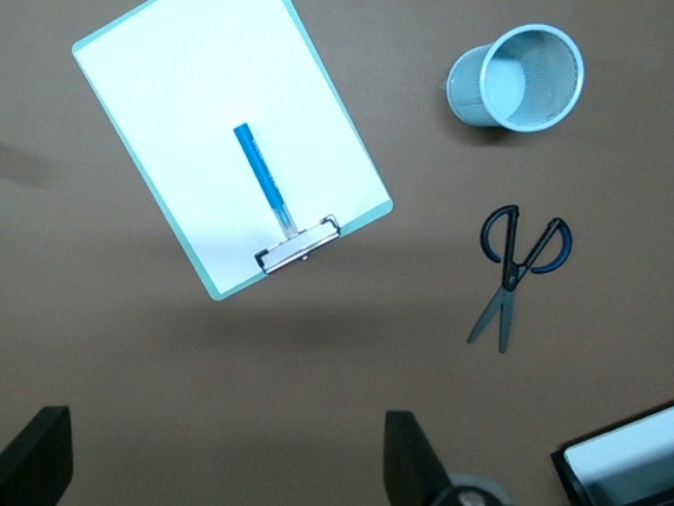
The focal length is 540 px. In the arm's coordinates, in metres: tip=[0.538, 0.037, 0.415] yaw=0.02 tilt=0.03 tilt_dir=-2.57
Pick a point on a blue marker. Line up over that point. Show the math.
Blue marker: pixel (241, 131)
Spot straight below the gripper: (262, 235)
Error right in the image ~ -0.020 m
Error up in the image ~ 0.109 m
Image right, in the arm's axes = (cos(yaw), sin(yaw)) = (cos(0.02), sin(0.02)) = (1.000, 0.020)
Image up, in the arm's axes = (-sin(yaw), cos(yaw)) = (-0.020, 1.000)
Move = error right * image right + error up * image up = -0.020 * (1.000, 0.020) + 0.109 * (-0.020, 1.000) = (-0.022, 0.109) m
Goal = tip + move = (0.538, 0.037) + (-0.022, 0.109) = (0.516, 0.146) m
Length of the move = sqrt((-0.022)**2 + 0.109**2) = 0.111 m
Lined up already (within 0.02 m)? 0.111 >= 0.02, so no
